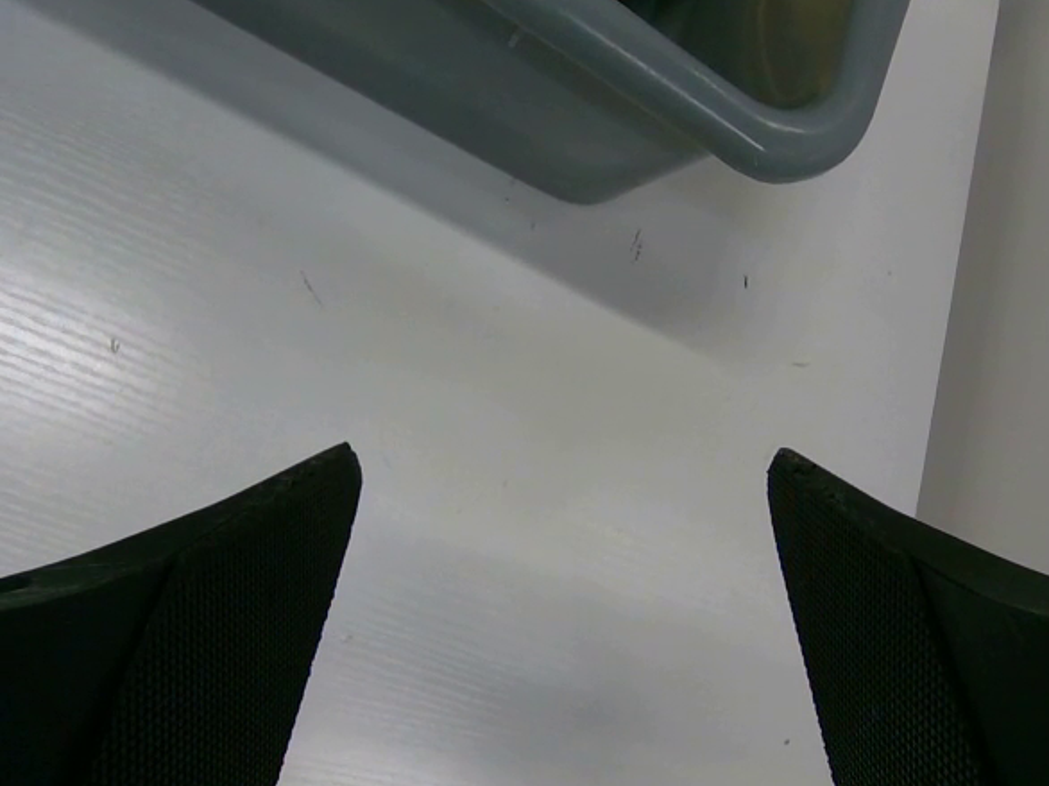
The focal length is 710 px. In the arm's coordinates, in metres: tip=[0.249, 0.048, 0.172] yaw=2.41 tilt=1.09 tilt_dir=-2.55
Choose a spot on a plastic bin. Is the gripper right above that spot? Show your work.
Plastic bin: pixel (749, 59)
Spot straight below the gripper: (412, 476)
Gap right in the image ≈ 0.123 m
Gap up in the image ≈ 0.182 m
Image right, in the arm's axes = (cos(yaw), sin(yaw)) = (cos(2.41), sin(2.41)) = (-0.744, 0.668)
Image up, in the arm's axes = (-sin(yaw), cos(yaw)) = (-0.668, -0.744)
Move = gap right × image right + gap up × image up = 0.123 × (-0.744, 0.668) + 0.182 × (-0.668, -0.744) = (-0.213, -0.053) m
Target = tip + move = (0.249, 0.048) + (-0.213, -0.053) = (0.036, -0.005) m
Length of the move = √((-0.213)² + (-0.053)²) = 0.219 m
Lined up (within 0.02 m)? 0.219 ≥ 0.02, so no
